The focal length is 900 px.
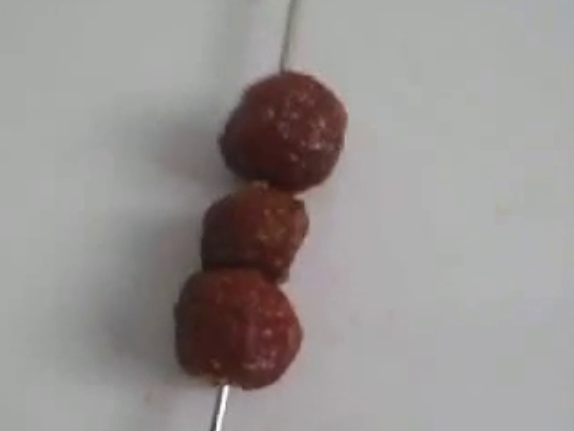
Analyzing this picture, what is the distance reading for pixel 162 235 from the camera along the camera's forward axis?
21.8 centimetres

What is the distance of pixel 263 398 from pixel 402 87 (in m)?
0.083

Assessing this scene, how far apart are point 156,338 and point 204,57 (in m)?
0.073

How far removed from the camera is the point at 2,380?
210 mm

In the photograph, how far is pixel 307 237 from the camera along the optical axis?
0.216 meters

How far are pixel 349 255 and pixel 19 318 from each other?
3.19 inches

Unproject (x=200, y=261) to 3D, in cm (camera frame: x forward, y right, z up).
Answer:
(21.5, -2.1, -1.1)

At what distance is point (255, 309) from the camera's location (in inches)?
7.60

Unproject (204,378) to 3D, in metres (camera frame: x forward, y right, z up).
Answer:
(0.201, -0.019, -0.037)

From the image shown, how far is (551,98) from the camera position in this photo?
0.736 ft

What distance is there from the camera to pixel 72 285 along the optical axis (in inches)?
8.49

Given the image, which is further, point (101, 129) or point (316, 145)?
point (101, 129)

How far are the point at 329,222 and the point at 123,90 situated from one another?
0.063m

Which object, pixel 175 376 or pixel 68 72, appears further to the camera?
pixel 68 72

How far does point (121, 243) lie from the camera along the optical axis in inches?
8.58

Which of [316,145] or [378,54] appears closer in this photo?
[316,145]

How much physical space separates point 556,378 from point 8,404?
126mm

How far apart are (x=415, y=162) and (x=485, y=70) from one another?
29mm

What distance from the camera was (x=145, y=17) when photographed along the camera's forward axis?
0.235 meters

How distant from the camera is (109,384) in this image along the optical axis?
0.685 ft

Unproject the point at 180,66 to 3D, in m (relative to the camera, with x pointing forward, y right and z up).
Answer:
(0.230, -0.027, 0.038)
